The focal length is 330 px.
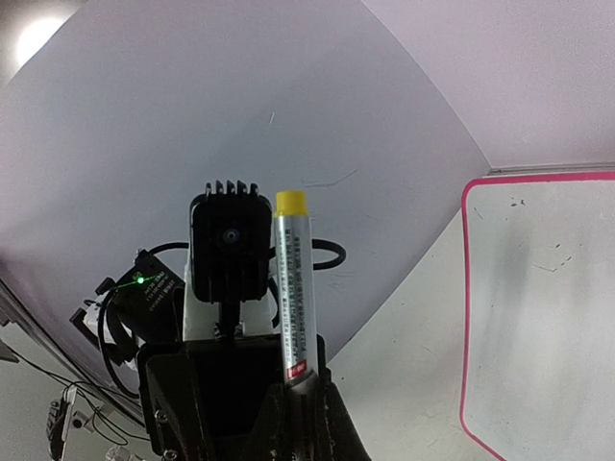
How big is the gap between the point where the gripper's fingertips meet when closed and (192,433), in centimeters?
4.3

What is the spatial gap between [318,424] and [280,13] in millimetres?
774

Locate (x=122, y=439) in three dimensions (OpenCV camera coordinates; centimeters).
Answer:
(-44.3, 51.6, 63.2)

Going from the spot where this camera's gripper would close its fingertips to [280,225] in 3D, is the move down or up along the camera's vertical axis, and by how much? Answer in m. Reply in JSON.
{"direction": "up", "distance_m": 0.053}

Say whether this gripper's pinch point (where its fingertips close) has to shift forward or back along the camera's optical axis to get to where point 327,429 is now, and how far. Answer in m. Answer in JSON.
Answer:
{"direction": "back", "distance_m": 0.025}

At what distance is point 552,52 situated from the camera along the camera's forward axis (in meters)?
0.404

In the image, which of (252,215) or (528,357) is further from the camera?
(528,357)

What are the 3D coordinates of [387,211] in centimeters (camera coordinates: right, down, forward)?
(19.7, -4.7, 73.0)

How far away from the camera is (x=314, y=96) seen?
666 mm

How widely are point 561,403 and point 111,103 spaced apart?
0.813 m

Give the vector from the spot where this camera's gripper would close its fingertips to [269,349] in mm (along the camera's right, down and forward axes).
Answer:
(-17, 6, 61)

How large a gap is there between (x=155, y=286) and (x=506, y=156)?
0.835m

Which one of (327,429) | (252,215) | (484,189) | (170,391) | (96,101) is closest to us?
(327,429)

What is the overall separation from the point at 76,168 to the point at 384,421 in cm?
73.3

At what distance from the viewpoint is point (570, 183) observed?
0.178 m

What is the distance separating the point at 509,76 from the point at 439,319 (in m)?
0.505

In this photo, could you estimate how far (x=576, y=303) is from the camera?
18.2 cm

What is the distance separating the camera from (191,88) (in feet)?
1.972

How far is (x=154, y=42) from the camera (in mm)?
569

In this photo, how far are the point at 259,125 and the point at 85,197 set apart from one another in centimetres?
38.7

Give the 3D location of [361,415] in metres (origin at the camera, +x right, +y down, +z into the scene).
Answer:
(0.105, 0.313, 0.502)

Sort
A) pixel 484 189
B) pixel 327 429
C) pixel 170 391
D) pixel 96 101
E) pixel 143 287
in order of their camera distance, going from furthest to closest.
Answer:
pixel 96 101 > pixel 484 189 > pixel 143 287 > pixel 170 391 > pixel 327 429

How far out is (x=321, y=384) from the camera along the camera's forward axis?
8.5 centimetres

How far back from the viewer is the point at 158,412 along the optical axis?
13.2 cm

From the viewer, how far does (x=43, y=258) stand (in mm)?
551

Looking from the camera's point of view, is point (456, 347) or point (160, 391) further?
point (456, 347)

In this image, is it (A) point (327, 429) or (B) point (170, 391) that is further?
(B) point (170, 391)
